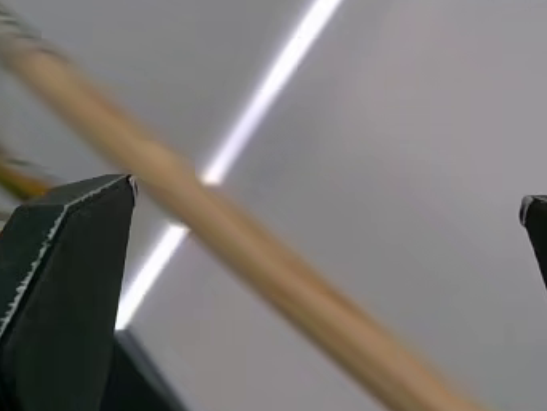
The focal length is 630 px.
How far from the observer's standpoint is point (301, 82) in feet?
2.836

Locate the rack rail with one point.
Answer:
[267,264]

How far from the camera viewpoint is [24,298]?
0.065m

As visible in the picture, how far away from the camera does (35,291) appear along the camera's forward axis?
0.216ft

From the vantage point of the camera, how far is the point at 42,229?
73 mm

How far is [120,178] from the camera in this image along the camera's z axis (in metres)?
0.102

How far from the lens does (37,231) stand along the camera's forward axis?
7.3cm

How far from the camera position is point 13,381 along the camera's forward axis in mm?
61
